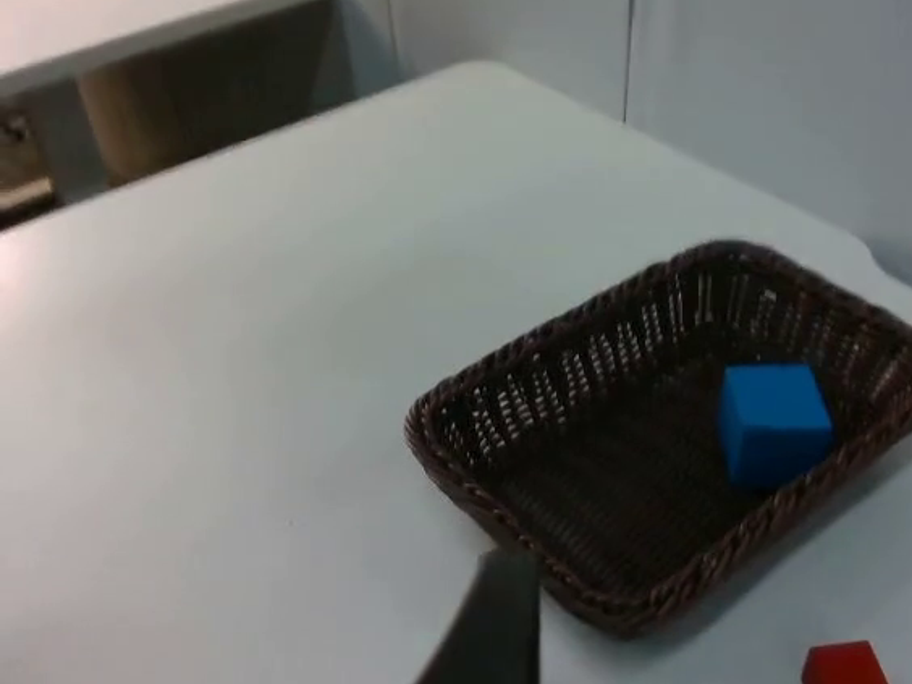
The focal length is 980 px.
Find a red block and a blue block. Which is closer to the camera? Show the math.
Red block: pixel (843, 681), depth ~ 46.5 cm
Blue block: pixel (773, 421), depth ~ 54.4 cm
Depths: 46.5 < 54.4
Closer: red block
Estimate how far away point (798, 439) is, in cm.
54.6
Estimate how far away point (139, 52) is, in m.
1.11
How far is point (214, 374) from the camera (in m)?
0.68
